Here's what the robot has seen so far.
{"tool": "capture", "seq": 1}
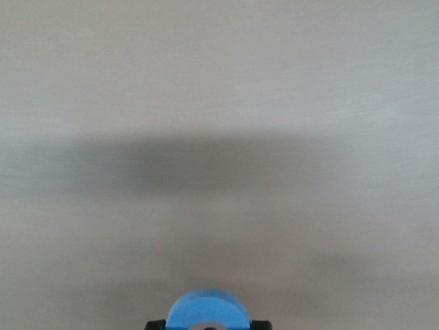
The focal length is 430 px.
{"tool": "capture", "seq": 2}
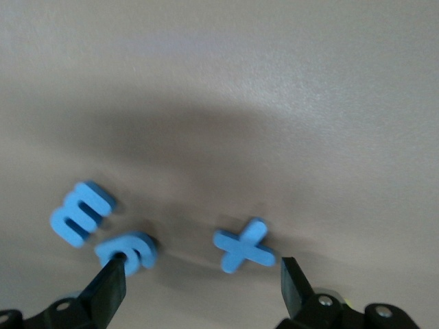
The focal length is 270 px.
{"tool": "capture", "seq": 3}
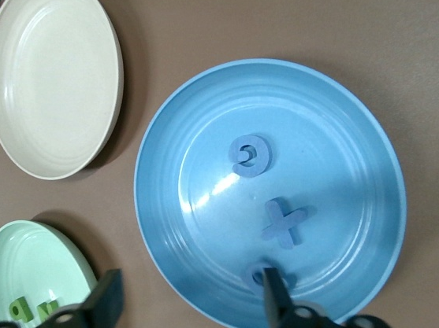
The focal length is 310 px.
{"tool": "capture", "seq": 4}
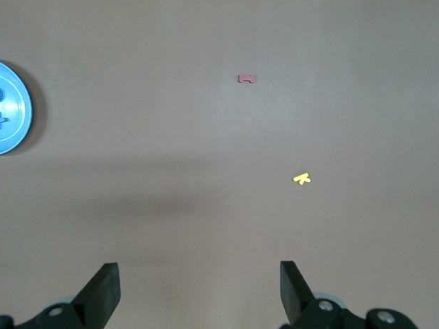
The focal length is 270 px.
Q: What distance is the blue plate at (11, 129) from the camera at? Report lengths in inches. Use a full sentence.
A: From the lens, the blue plate at (11, 129) is about 22.2 inches away.
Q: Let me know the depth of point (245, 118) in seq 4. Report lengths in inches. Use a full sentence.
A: The distance between the camera and point (245, 118) in seq 4 comes out to 23.0 inches.
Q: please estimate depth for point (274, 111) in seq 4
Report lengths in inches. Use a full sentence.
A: The distance from the camera to point (274, 111) in seq 4 is 22.9 inches.
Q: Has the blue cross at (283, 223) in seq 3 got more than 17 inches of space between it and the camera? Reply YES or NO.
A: NO
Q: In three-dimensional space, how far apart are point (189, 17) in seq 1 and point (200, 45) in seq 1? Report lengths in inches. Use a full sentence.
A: As the crow flies, point (189, 17) in seq 1 to point (200, 45) in seq 1 is 0.5 inches.
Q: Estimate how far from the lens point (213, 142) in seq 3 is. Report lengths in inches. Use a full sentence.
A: Point (213, 142) in seq 3 lies at roughly 9.3 inches from the camera.
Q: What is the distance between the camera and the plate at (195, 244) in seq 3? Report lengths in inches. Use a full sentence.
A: In camera coordinates, the plate at (195, 244) in seq 3 has a depth of 10.1 inches.
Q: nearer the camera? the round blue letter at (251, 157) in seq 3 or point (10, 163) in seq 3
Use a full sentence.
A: Between the round blue letter at (251, 157) in seq 3 and point (10, 163) in seq 3, the one that comes first in depth is the round blue letter at (251, 157) in seq 3.
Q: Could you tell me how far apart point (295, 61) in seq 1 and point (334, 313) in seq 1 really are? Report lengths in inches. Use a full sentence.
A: The vector from point (295, 61) in seq 1 to point (334, 313) in seq 1 has a length of 4.9 inches.
